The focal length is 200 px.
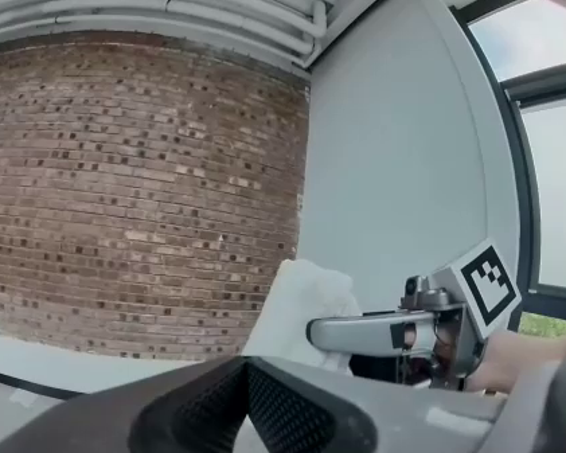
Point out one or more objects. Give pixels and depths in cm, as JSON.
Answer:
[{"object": "cloth", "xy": [303, 309], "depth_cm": 17.3}]

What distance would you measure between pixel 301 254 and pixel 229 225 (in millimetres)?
515

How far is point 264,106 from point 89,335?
6.052 feet

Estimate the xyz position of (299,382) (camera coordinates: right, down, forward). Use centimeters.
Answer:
(1.0, 6.7, 7.4)

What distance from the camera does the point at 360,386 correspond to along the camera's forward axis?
66 millimetres

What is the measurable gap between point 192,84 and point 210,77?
0.450 ft

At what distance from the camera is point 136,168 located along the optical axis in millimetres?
934

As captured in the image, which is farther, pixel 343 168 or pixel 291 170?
pixel 291 170

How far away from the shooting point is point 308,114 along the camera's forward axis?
5.071ft

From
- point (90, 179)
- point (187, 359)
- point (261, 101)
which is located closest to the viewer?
point (90, 179)

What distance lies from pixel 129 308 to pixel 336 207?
4.239 feet

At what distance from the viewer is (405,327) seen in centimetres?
14.5

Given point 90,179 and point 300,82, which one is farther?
point 300,82

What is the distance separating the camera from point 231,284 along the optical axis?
1159 millimetres

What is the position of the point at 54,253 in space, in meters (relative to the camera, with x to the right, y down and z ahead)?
(-1.206, 0.099, 0.665)

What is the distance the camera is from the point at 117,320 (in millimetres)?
808

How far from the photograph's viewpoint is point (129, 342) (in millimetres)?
823

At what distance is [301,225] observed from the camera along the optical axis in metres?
1.413
